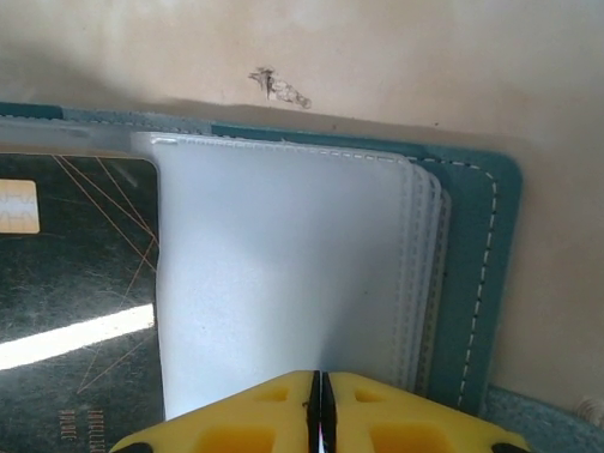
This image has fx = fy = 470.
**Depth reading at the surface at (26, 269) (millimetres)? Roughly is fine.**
100

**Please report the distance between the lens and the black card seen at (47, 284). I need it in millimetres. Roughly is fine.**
101

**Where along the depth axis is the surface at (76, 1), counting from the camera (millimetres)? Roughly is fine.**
111

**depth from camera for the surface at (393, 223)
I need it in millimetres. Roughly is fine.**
83

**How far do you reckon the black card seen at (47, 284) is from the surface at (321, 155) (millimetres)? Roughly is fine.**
65

